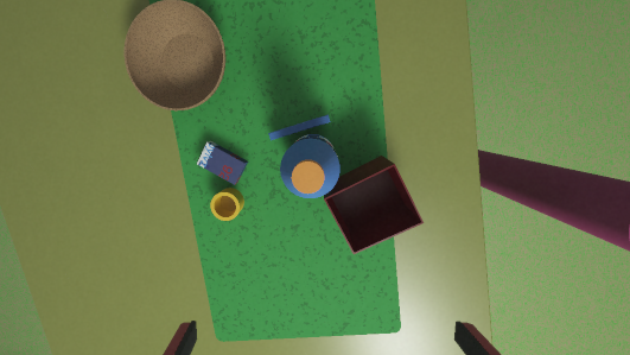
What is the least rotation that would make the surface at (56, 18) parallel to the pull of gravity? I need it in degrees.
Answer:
90°.
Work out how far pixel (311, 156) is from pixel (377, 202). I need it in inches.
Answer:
7 inches.
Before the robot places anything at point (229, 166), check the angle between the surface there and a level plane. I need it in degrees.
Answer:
0°.
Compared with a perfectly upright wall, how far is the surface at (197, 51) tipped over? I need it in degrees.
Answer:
90°.
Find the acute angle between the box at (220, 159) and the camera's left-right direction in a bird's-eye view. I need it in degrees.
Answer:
29°.
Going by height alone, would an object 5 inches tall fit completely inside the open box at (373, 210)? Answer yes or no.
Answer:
No.
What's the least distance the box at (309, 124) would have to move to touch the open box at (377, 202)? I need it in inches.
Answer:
3 inches.
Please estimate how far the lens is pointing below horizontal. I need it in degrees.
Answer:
79°.
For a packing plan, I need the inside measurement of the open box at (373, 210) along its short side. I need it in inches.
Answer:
3 inches.
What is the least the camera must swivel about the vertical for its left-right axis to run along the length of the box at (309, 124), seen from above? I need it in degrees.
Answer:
16°.
